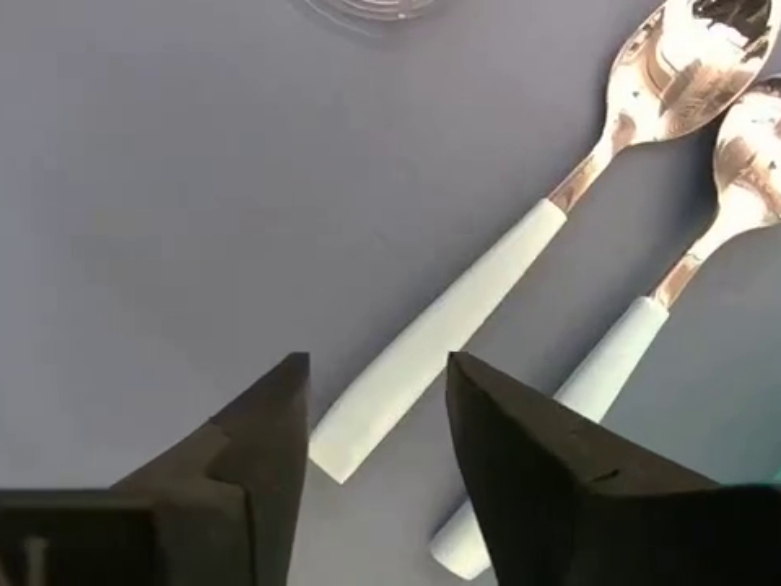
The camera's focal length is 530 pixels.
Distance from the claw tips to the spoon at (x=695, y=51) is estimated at 4.3 inches.
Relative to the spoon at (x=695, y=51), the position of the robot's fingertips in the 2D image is lower.
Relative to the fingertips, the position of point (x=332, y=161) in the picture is higher.
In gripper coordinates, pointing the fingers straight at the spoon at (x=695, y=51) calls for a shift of 3.0 inches to the right and 2.6 inches up.
